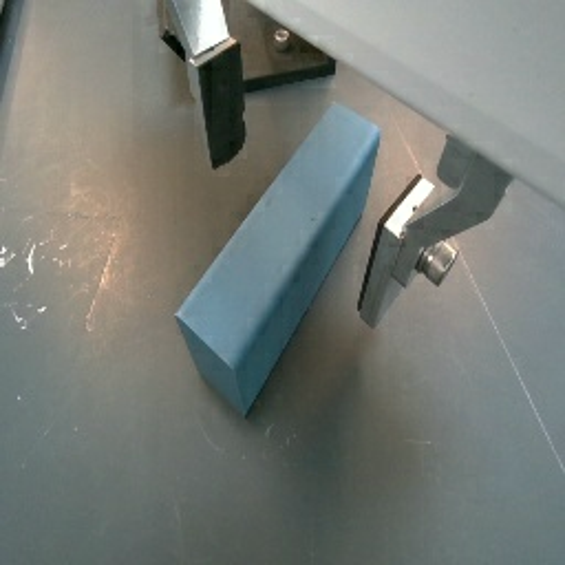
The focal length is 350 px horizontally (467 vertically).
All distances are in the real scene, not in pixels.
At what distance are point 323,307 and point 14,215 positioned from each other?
16.8 cm

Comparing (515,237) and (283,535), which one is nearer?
(283,535)

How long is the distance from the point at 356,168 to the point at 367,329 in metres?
0.053

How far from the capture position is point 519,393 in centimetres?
13.9

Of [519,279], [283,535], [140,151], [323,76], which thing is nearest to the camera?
[283,535]

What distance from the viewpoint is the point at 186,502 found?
0.125 metres

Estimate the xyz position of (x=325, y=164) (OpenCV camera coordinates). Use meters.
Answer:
(0.020, -0.035, 0.138)

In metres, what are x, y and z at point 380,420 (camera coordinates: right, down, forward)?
(0.041, 0.041, 0.136)

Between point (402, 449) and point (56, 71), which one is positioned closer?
point (402, 449)

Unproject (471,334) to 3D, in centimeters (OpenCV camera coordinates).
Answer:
(8.6, 1.7, 15.1)

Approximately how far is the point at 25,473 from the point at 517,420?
192 millimetres

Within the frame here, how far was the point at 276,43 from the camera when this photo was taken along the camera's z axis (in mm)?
226

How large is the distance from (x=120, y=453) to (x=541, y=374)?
17.3cm

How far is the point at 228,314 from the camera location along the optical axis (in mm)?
111

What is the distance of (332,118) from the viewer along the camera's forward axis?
0.149 meters

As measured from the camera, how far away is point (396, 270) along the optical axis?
4.69 inches

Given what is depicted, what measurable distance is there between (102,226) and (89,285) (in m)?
0.027

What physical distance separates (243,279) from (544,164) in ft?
0.273

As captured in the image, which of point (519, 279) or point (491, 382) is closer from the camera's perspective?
point (491, 382)

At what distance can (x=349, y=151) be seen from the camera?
0.140m

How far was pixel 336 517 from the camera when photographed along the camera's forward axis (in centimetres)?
12.2

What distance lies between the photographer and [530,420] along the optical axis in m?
0.135

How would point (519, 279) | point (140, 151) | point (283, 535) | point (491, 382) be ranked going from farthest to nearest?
point (140, 151)
point (519, 279)
point (491, 382)
point (283, 535)
